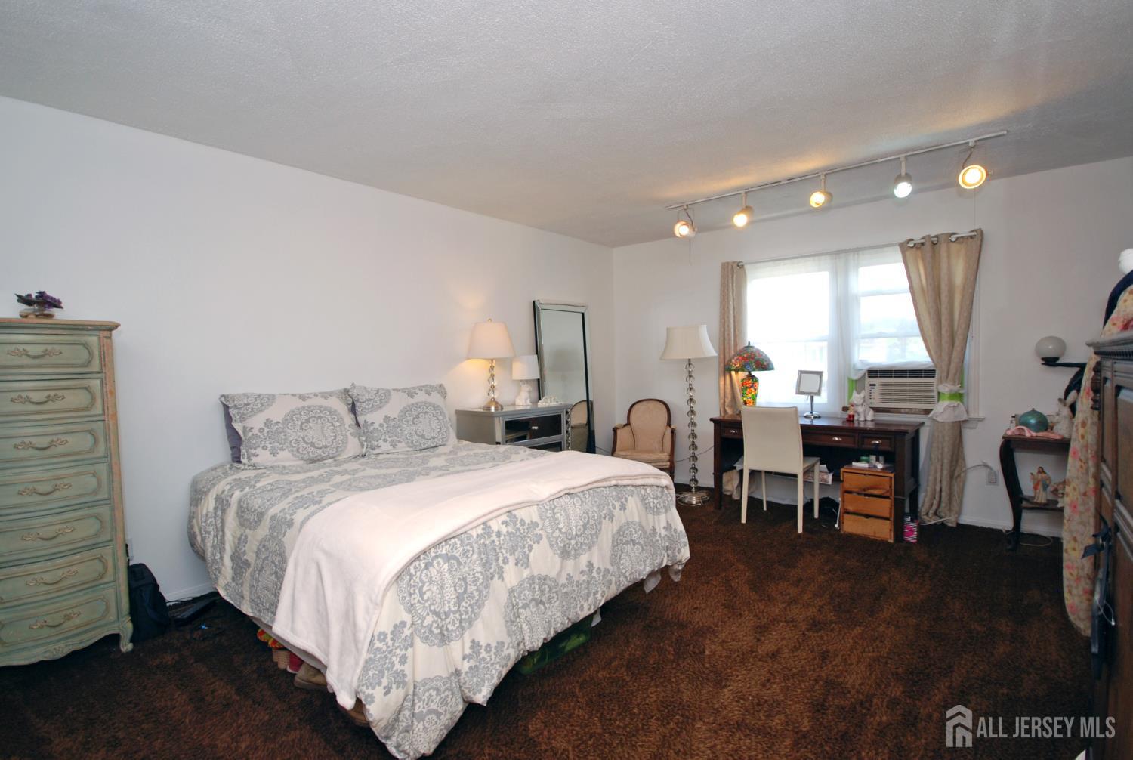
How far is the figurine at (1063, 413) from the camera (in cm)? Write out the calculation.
Opposite edges: (1073, 392), (1068, 439)
True span ≈ 28.8 cm
Span in pixels = √((1073 - 1068)² + (439 - 392)²) = 47 px
Focal length ≈ 470 px
Distance = focal length × true span / span in pixels = 470 × 28.8 / 47 = 288.0 cm
